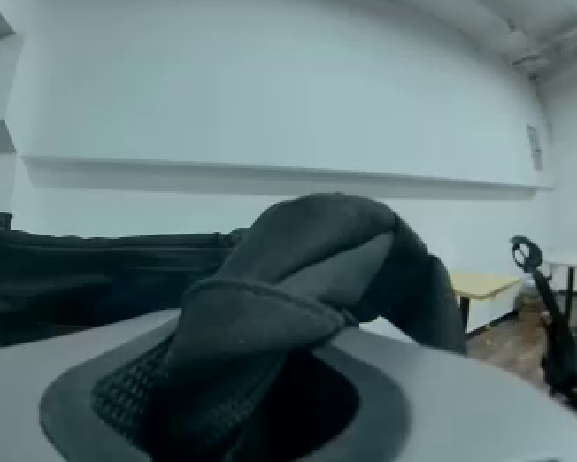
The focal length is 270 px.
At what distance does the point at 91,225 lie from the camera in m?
1.134

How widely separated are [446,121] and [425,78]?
14.92 inches

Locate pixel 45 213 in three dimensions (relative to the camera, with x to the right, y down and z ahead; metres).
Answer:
(-1.241, -0.043, 1.026)

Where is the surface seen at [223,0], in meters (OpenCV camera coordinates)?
(-0.339, -1.418, 1.246)

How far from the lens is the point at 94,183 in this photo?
1127mm

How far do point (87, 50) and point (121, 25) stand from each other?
247mm

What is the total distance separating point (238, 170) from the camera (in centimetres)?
144.0

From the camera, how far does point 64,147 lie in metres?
0.968

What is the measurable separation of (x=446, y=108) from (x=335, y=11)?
1190mm

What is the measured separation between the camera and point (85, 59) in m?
0.960

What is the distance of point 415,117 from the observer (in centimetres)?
182.5

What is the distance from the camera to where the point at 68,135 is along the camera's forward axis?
0.970m

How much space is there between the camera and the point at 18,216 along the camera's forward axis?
2.936 ft

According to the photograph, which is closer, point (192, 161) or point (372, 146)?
point (192, 161)

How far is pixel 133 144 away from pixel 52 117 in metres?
0.477

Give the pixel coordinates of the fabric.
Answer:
(261, 347)

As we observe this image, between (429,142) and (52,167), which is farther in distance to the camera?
(429,142)

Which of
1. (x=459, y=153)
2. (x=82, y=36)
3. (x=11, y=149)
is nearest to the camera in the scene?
(x=11, y=149)
